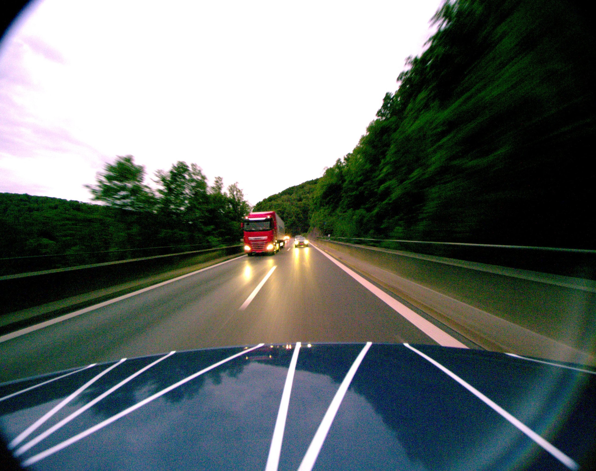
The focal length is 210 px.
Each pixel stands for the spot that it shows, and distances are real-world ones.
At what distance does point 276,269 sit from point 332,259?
4148 millimetres

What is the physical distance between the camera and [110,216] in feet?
125

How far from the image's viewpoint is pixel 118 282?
6756mm

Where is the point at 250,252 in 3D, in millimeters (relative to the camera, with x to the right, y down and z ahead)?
(-4035, 1229, 17341)

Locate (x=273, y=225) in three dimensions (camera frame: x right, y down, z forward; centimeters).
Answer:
(-224, -106, 1823)

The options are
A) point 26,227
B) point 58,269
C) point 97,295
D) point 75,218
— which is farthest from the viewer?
point 58,269

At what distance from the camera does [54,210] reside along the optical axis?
1270 inches

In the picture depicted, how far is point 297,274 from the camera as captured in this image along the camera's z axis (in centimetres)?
898

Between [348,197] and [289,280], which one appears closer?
[289,280]

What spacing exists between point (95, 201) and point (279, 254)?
39126 mm

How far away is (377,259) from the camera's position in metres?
8.16

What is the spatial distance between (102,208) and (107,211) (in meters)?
0.92

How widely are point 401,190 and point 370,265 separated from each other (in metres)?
11.1

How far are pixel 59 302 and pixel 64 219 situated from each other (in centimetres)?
4801

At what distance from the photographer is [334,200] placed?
161ft

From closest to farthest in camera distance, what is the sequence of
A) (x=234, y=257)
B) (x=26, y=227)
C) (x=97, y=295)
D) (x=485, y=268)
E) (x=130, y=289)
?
1. (x=97, y=295)
2. (x=130, y=289)
3. (x=485, y=268)
4. (x=234, y=257)
5. (x=26, y=227)

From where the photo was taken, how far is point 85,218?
3600 cm

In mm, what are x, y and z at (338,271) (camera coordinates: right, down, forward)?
(1761, 1481, 9311)

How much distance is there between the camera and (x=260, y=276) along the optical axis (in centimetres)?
896

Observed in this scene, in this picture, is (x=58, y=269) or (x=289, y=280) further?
(x=58, y=269)

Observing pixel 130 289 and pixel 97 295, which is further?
pixel 130 289

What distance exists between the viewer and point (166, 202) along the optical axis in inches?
1566

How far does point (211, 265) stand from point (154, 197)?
3440 cm
